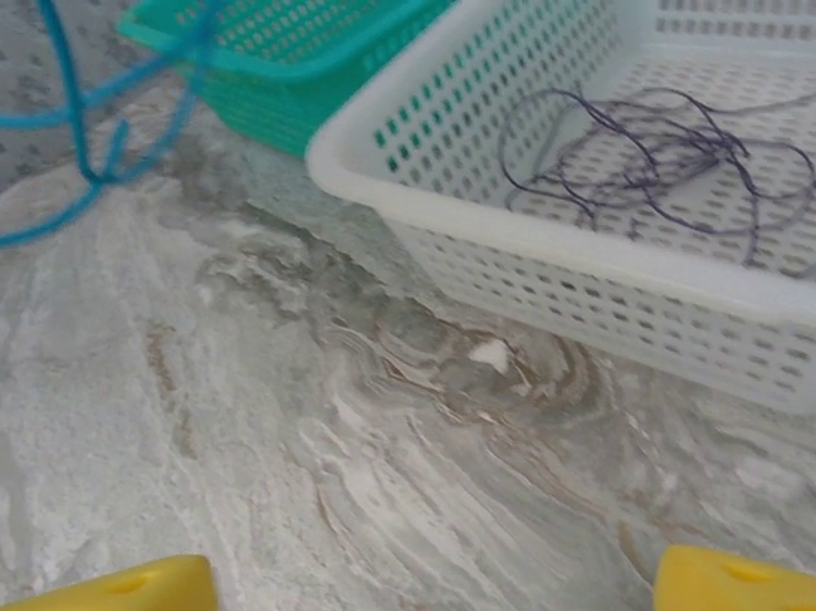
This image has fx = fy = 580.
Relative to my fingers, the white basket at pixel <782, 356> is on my right.
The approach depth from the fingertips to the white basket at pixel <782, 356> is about 4.2 in.
